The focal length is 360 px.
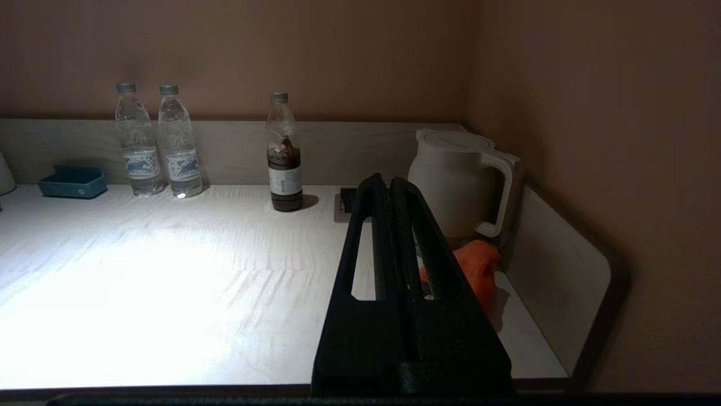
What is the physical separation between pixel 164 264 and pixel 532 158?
22.84 inches

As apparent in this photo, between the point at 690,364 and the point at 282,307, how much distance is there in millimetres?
425

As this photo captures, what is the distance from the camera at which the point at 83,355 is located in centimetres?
41.4

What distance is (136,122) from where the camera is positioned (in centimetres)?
72.3

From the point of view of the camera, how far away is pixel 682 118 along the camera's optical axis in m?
0.29

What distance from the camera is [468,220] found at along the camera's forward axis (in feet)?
1.81

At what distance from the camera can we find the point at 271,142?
69.0 centimetres

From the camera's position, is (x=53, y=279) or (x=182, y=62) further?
(x=182, y=62)

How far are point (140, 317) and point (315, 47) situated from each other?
571 mm

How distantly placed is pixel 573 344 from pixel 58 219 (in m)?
0.88

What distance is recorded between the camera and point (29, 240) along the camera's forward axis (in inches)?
24.50

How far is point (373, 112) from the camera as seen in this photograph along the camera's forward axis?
79.8 cm

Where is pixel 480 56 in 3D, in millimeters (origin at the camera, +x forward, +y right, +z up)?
(707, 233, 290)

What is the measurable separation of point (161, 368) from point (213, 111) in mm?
558

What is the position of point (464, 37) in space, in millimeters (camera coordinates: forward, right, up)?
(728, 208, 337)

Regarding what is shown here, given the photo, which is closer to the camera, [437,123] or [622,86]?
[622,86]

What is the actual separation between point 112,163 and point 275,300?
58.3 centimetres

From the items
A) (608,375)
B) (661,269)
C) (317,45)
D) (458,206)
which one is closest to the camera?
(661,269)

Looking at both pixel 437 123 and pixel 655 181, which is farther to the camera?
pixel 437 123

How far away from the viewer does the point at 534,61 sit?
505 mm

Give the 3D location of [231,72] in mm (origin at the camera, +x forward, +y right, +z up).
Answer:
(755, -273, 276)

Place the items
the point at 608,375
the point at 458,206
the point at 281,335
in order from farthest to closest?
the point at 458,206
the point at 281,335
the point at 608,375

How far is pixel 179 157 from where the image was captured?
0.75 m
